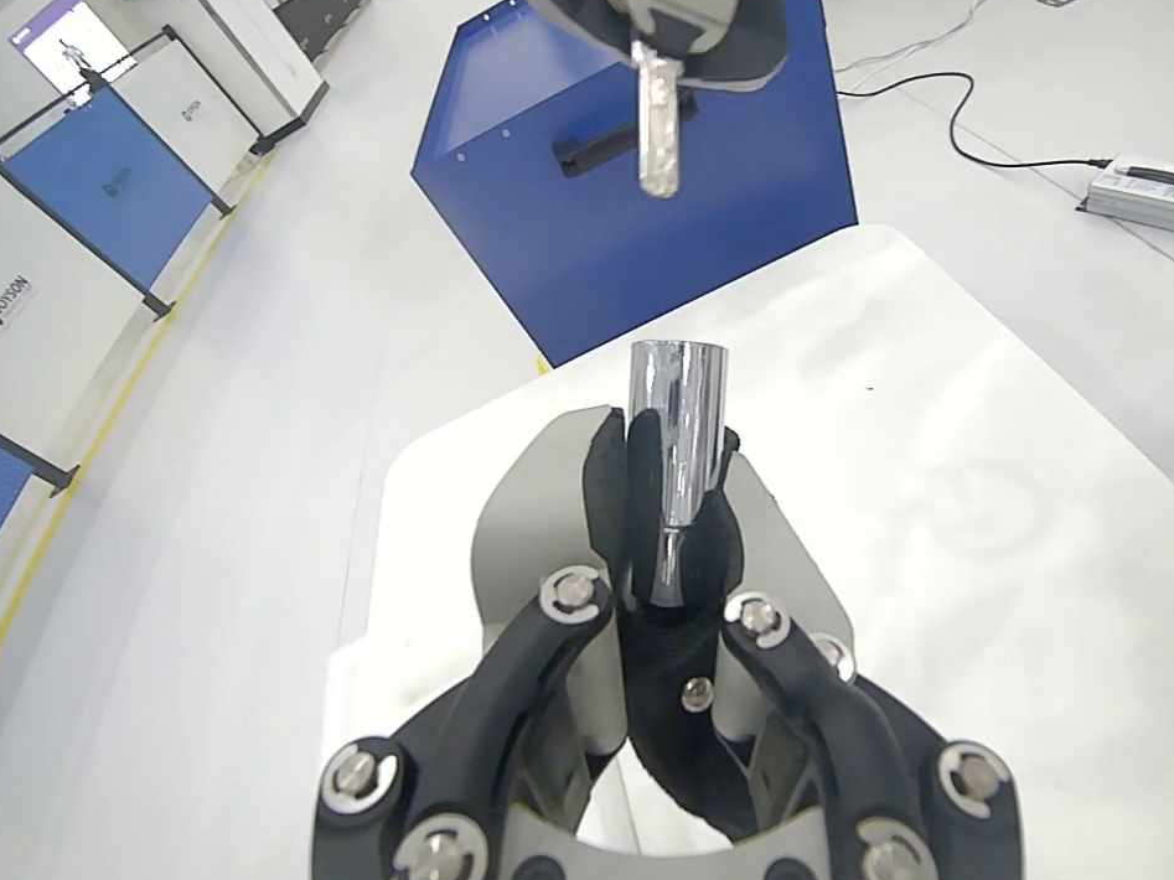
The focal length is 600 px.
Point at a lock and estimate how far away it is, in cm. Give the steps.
Location: (676, 424)
Edges: (669, 601), (678, 341)
Size in the image = √((678 − 669)² + (601 − 341)²) = 260 px
Real size ≈ 4.9 cm
Distance = focal length × real size / size in the image = 600 × 4.9 / 260 = 11.3 cm
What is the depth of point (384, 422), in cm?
186.3
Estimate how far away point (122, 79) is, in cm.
381.7
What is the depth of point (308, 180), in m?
4.069
